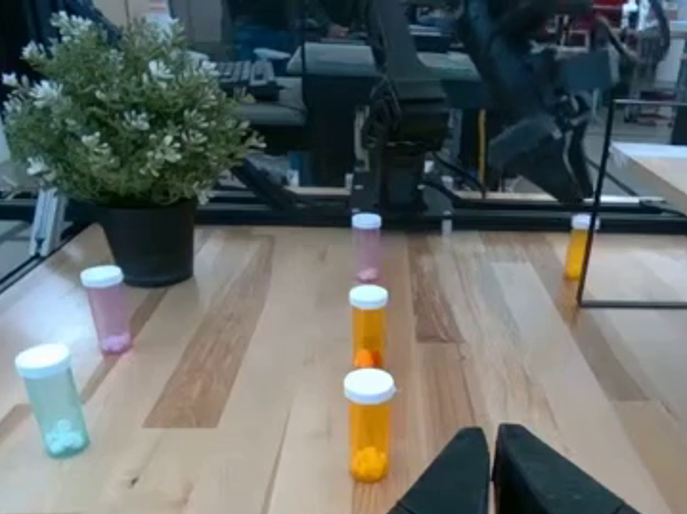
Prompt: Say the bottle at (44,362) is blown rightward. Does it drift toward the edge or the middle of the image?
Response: the middle

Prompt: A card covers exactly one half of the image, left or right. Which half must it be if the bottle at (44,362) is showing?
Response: right

